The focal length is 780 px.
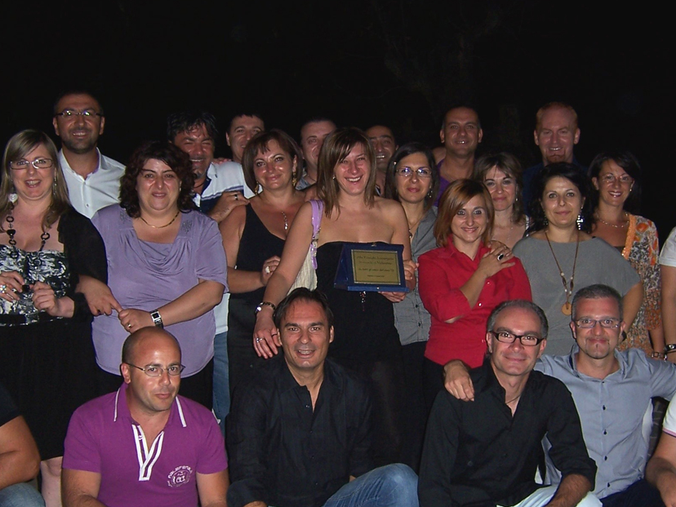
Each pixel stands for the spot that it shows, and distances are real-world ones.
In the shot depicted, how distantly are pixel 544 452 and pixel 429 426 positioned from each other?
0.71m

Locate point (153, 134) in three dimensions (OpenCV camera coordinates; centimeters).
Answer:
(-423, -273, 1803)

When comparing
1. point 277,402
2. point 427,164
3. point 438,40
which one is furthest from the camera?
point 438,40

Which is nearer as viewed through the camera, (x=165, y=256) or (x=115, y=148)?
(x=165, y=256)

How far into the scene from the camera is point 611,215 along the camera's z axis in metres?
4.84

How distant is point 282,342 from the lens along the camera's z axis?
11.9 feet

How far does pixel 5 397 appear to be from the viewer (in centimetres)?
340

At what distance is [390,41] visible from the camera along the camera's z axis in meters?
16.4

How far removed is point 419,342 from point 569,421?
0.96 meters

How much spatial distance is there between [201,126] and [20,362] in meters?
2.09

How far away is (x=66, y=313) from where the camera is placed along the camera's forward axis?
3.68 metres

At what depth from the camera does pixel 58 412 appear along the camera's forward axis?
12.3ft

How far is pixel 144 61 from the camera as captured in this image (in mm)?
17323

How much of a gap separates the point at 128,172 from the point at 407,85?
530 inches

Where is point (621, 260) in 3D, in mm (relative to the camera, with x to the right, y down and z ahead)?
(1606, 39, 4445)

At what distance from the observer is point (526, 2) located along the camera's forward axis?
16.5 metres

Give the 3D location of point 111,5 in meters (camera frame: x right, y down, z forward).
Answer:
(-4.44, -4.86, 15.49)

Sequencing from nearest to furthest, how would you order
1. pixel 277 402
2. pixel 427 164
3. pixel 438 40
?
pixel 277 402, pixel 427 164, pixel 438 40

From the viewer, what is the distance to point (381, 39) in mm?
17018

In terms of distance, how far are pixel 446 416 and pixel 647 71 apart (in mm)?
17014

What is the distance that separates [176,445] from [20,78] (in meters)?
11.0

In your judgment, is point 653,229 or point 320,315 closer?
point 320,315
